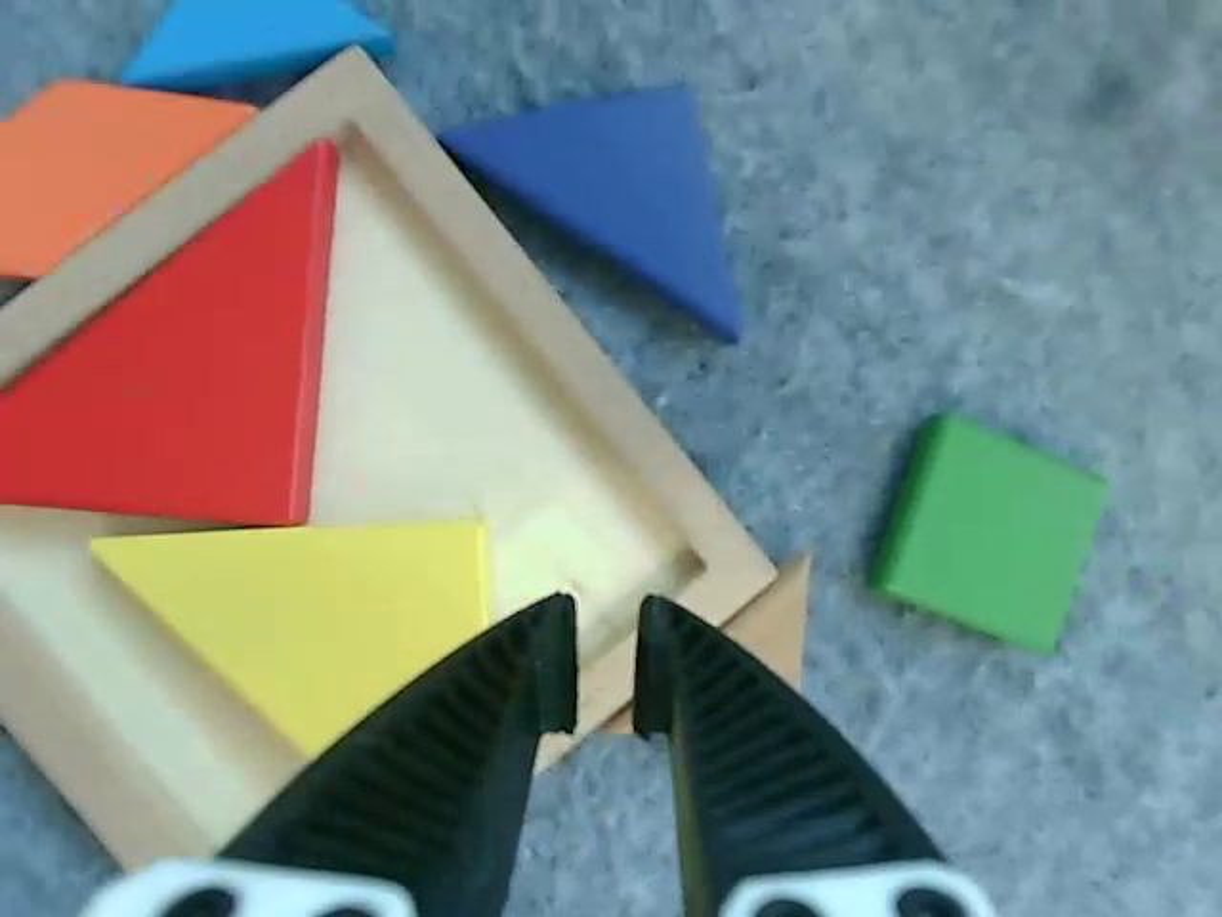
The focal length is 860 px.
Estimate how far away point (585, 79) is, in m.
0.163
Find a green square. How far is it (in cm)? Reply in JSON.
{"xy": [986, 543], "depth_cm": 15.9}
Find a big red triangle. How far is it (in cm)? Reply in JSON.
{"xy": [176, 409], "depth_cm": 14.8}
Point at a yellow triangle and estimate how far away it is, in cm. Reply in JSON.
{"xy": [316, 619], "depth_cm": 14.9}
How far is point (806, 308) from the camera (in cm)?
16.6
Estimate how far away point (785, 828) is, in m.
0.080
